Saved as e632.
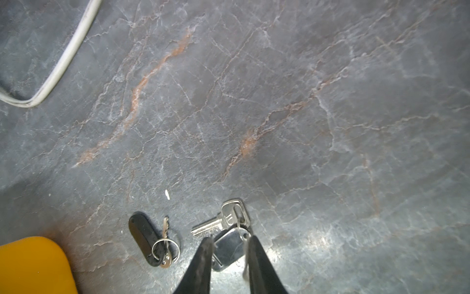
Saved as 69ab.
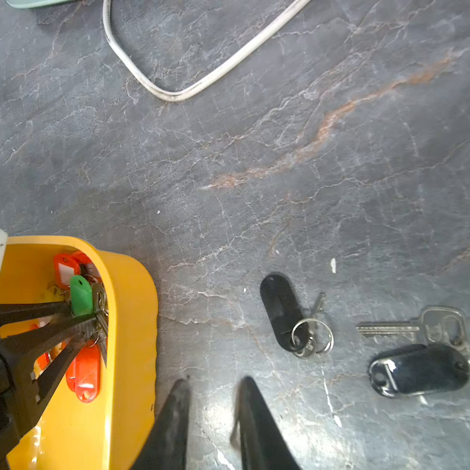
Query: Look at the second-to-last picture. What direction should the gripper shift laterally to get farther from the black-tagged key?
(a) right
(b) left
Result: a
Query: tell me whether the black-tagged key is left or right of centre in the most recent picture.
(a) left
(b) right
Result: b
